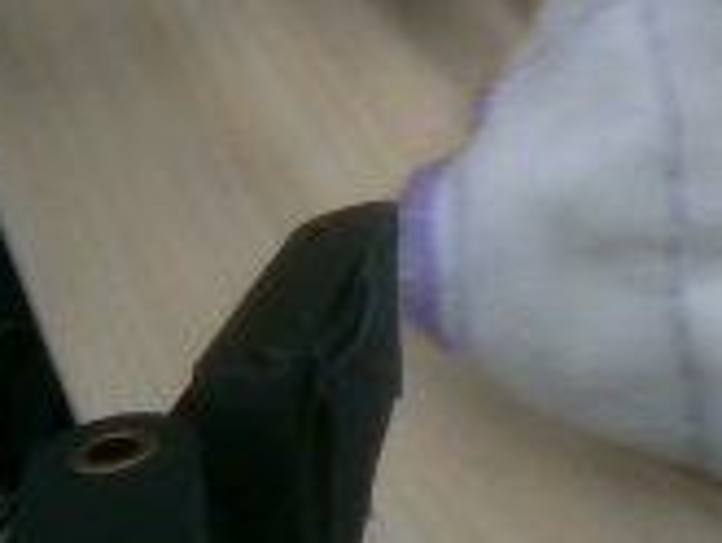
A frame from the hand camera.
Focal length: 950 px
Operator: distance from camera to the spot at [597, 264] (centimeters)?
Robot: ~14.4 centimeters
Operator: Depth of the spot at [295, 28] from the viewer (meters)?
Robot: ~0.218 meters
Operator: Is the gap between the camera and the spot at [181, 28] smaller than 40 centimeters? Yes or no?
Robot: yes
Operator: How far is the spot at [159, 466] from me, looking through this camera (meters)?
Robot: ~0.069 meters
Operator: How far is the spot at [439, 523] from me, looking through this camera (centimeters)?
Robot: ~16.5 centimeters
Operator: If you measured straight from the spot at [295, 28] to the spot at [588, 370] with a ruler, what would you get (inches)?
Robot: ~4.4 inches
